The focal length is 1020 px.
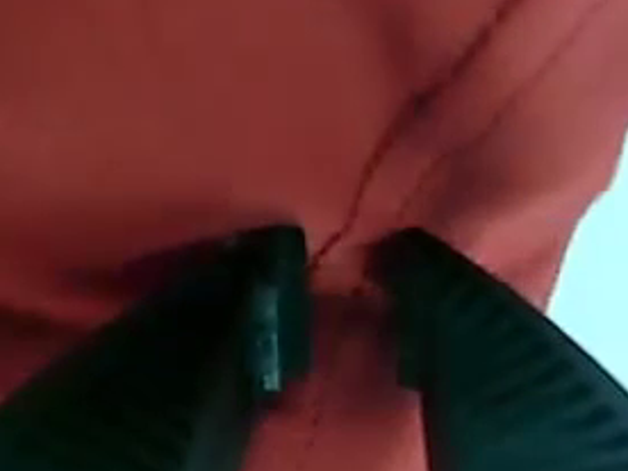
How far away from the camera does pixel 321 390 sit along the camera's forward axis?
136mm

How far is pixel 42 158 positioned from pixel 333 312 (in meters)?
0.04

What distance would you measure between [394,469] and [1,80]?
71 millimetres

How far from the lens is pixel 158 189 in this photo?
12.3cm

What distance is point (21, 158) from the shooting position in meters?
0.12

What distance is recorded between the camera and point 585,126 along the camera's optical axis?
0.12 meters

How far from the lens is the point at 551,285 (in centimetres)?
13.7

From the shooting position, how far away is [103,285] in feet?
0.43

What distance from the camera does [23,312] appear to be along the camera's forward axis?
0.432ft

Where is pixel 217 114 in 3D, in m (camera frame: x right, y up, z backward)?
(-0.011, 0.014, -0.120)

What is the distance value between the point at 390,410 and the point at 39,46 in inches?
2.50

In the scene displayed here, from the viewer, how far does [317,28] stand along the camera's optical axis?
0.12 m

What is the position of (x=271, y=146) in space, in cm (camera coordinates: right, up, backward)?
(-0.5, 1.1, -12.3)

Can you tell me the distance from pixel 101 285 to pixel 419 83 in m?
0.05

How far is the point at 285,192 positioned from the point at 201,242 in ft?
0.04

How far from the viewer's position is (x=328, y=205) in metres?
0.13

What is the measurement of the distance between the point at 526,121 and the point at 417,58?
0.050 ft

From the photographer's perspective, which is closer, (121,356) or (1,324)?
(121,356)

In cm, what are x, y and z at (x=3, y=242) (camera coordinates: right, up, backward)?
(-3.7, -0.1, -12.5)
